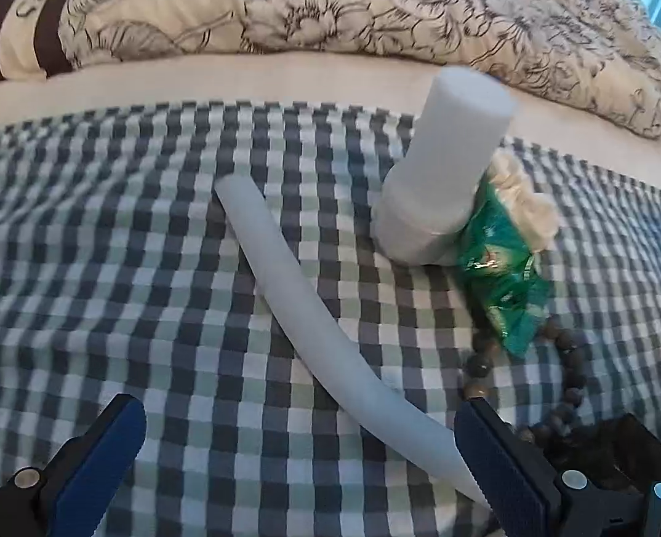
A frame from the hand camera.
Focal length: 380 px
**Question:** What's the z-distance of the spot at pixel (263, 173) from the camera in centimeters? Format: JSON
**Answer:** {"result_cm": 20.2}

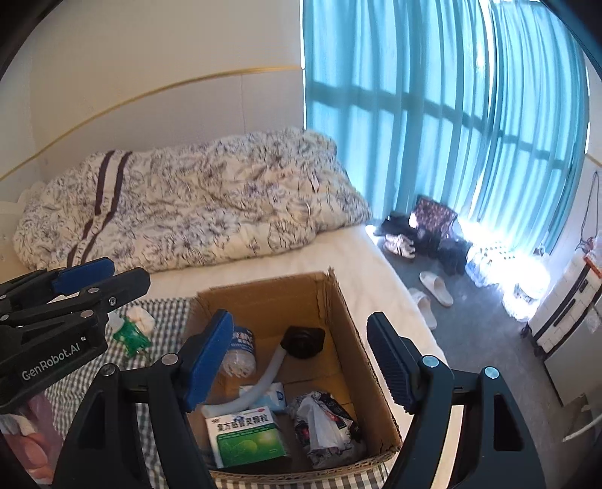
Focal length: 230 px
**Question:** What's the z-distance of the spot at pixel (352, 161) from the camera in centimeters? Format: JSON
**Answer:** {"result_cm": 140.7}

